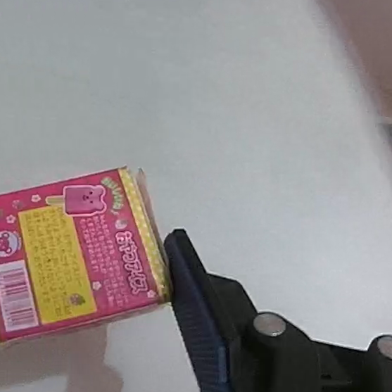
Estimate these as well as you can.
Estimate the camera's range to the table at (138,64).
(A) 15.2 inches (B) 9.5 inches
=> (B) 9.5 inches
How far off is point (362,134) from whoever took this picture?
(A) 9.0 inches (B) 19.7 inches (C) 4.1 inches
=> (A) 9.0 inches
Give me the depth of point (238,198).
(A) 5.5 inches (B) 3.8 inches (C) 8.0 inches
=> (C) 8.0 inches
What's the spatial distance between the table at (138,64) and point (198,28)?
(A) 5.2 inches (B) 8.4 inches (C) 2.0 inches (D) 3.3 inches
=> (C) 2.0 inches
What's the distance to point (374,119) from the camera position?
(A) 9.3 inches (B) 6.2 inches (C) 4.2 inches
=> (A) 9.3 inches
